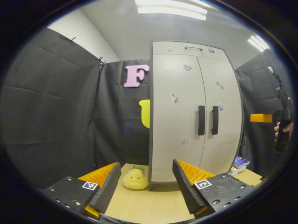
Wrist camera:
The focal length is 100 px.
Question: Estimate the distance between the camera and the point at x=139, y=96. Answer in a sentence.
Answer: The point at x=139, y=96 appears at a camera distance of 47.9cm.

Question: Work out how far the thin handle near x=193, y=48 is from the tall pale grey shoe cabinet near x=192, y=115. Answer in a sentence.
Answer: A straight line from the thin handle near x=193, y=48 to the tall pale grey shoe cabinet near x=192, y=115 would be 25.2cm long.

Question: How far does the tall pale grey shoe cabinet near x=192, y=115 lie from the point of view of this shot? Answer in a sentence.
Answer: In this image, the depth of the tall pale grey shoe cabinet near x=192, y=115 is roughly 23.0cm.

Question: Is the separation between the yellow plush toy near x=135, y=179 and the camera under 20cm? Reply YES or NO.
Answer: NO.

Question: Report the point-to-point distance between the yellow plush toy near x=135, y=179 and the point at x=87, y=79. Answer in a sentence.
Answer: The distance from the yellow plush toy near x=135, y=179 to the point at x=87, y=79 is 54.5cm.

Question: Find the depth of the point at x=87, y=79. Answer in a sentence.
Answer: The point at x=87, y=79 lies at roughly 40.7cm from the camera.

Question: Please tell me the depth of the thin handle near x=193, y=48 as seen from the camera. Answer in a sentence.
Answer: The camera sees the thin handle near x=193, y=48 at a depth of 23.9cm.

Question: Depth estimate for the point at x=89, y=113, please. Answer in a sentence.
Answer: The range from the camera to the point at x=89, y=113 is 42.2cm.

